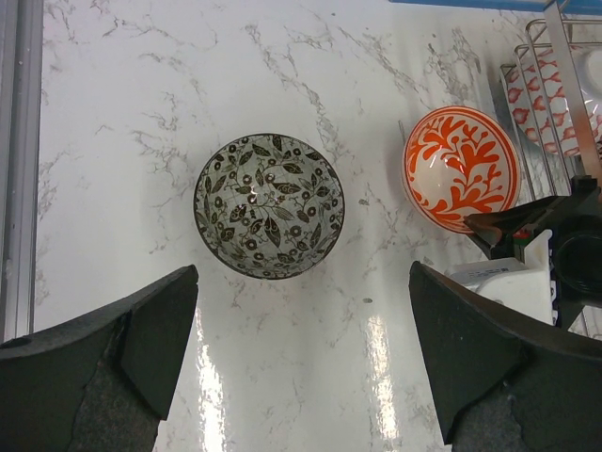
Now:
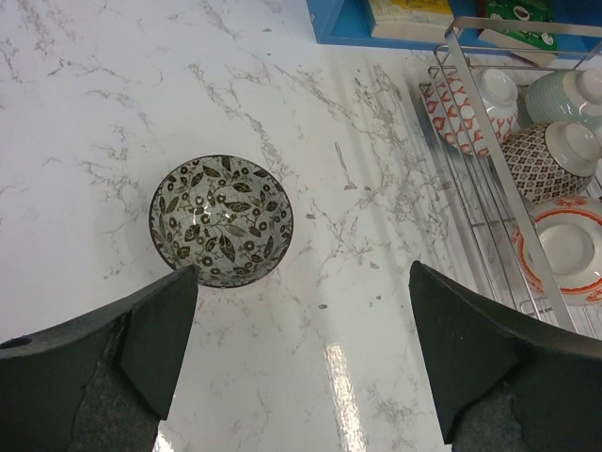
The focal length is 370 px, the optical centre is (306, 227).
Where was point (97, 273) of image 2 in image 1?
[143, 247]
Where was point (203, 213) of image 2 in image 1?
[250, 193]
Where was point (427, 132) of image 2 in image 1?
[507, 111]
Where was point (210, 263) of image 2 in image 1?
[254, 246]
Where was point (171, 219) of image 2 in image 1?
[217, 199]
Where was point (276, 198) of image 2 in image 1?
[328, 184]
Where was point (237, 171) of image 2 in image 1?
[288, 152]
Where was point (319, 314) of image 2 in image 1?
[363, 308]
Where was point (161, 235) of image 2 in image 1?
[205, 217]
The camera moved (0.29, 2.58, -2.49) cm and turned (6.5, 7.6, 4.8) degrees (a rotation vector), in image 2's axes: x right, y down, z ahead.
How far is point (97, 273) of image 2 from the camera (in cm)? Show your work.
Same point in image 1: (143, 247)
Lens distortion: small
With the camera's turn undone = (143, 247) rotated by (-6.5, -7.6, -4.8) degrees = (82, 310)
Parallax in y = 310 - 273 = 37 px
Pixels from centre = 310 - 227 = 83 px
Depth = (focal length * move down - pixels from centre * move ahead) / parallax = (370 * 2.58 - 83 * (-2.49)) / 37 = (954.6 - (-206.67)) / 37 = 1161.27 / 37 = 31.4 cm
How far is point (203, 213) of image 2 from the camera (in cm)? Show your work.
Same point in image 1: (250, 193)
Lens distortion: small
With the camera's turn undone = (250, 193) rotated by (-6.5, -7.6, -4.8) degrees = (198, 242)
Parallax in y = 242 - 213 = 29 px
Pixels from centre = 242 - 227 = 15 px
Depth = (focal length * move down - pixels from centre * move ahead) / parallax = (370 * 2.58 - 15 * (-2.49)) / 29 = (954.6 - (-37.35)) / 29 = 991.95 / 29 = 34.2 cm
